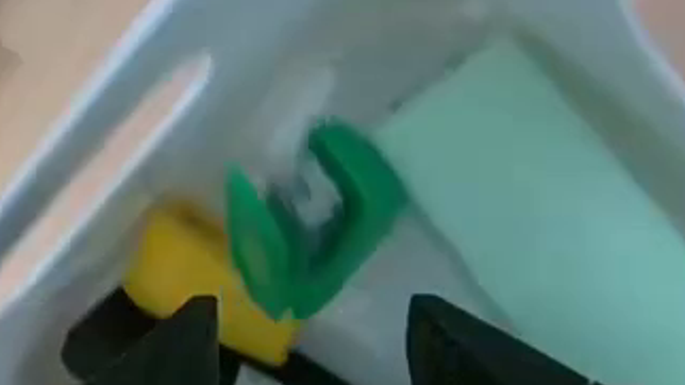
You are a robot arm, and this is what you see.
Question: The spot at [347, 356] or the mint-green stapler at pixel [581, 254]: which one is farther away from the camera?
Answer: The farther one is the spot at [347, 356].

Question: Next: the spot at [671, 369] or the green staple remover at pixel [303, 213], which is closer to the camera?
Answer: The spot at [671, 369] is in front.

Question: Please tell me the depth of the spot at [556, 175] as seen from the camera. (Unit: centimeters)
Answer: Around 10.4 cm.

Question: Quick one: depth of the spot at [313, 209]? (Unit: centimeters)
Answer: Approximately 12.8 cm.

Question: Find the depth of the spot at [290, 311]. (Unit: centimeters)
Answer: About 12.2 cm from the camera.

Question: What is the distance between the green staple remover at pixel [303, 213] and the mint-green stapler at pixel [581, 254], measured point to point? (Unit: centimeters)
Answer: ~4.9 cm

